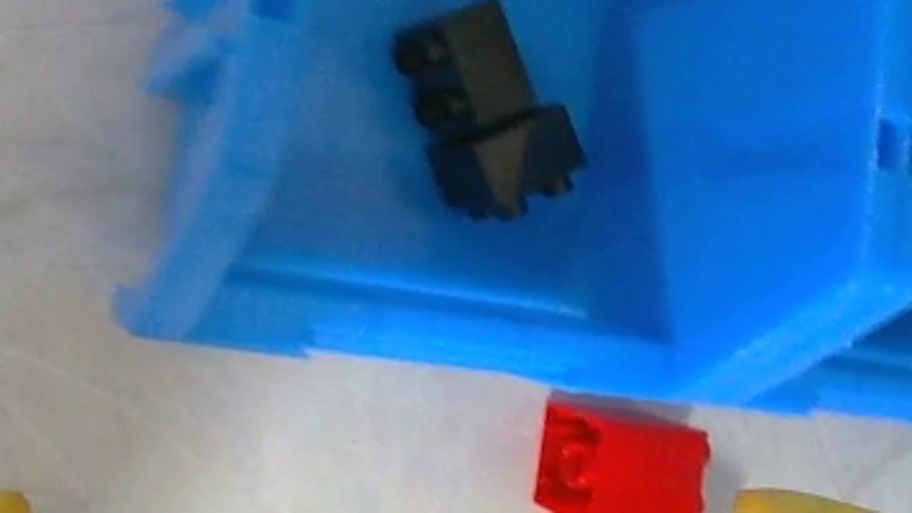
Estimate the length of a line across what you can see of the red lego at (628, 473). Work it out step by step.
Actual size ≈ 4.8 cm
Endpoints: (540, 460), (702, 485)
Size in the image = √((702 - 540)² + (485 - 460)²) = 164 px
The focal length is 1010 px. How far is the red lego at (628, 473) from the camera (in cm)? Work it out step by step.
Distance = focal length × actual size / size in the image = 1010 × 4.8 / 164 = 29.6 cm
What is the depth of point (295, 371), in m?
0.283
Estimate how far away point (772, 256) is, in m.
0.237
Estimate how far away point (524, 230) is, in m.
0.307
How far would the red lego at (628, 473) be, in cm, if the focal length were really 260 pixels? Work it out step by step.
Distance = focal length × actual size / size in the image = 260 × 4.8 / 164 = 7.6 cm
